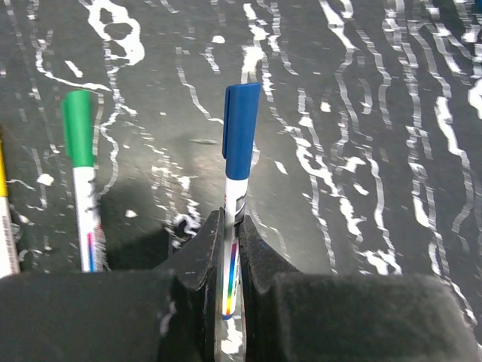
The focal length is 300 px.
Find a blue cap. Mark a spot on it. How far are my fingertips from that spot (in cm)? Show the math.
Where the fingertips would meet: pixel (232, 220), depth ≈ 14.9 cm
Blue cap: pixel (242, 101), depth ≈ 11.1 cm
Ahead = object depth - fingertip depth = 11.1 - 14.9 = -3.8 cm
Right of the fingertips ≈ 0.4 cm
Down from the fingertips ≈ -4.9 cm
Distance = √(ahead² + right² + down²) = √((-3.8)² + 0.4² + (-4.9)²) = 6.2 cm
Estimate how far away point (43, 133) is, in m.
0.160
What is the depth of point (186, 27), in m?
0.189
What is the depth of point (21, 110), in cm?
15.8
